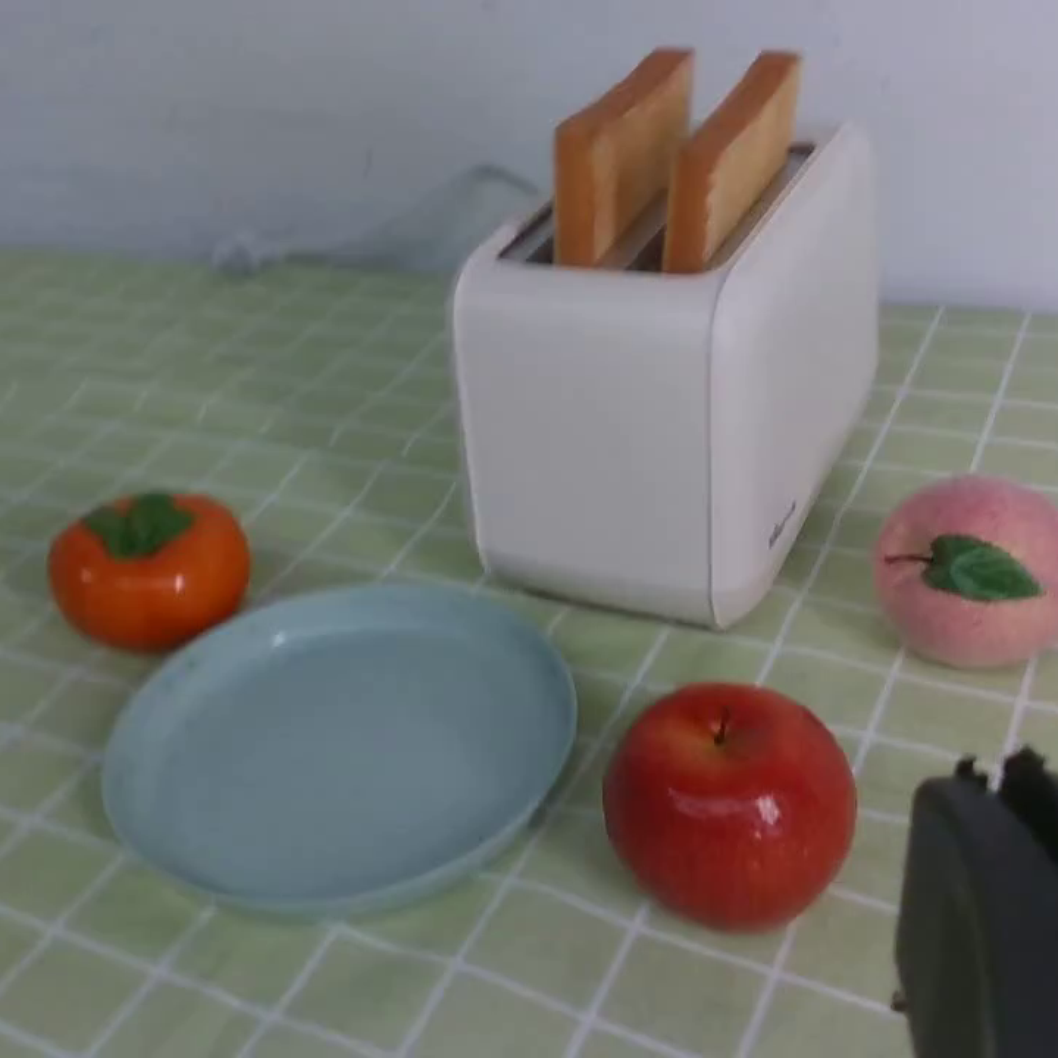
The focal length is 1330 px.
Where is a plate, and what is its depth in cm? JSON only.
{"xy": [343, 744], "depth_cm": 54.3}
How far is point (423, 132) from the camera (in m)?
0.91
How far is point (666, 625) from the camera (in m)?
0.58
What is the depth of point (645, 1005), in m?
0.43
